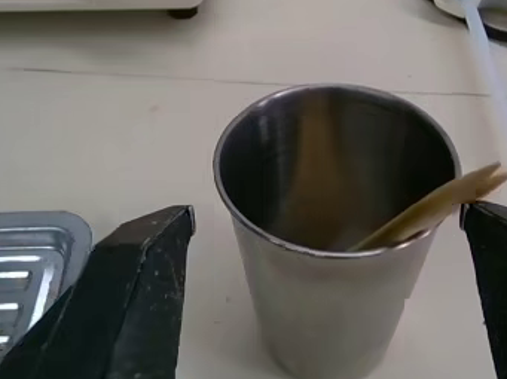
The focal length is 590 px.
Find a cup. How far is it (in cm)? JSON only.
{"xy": [317, 164], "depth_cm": 18.5}
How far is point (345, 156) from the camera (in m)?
0.18
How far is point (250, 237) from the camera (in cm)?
14.8
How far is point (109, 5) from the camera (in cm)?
30.7
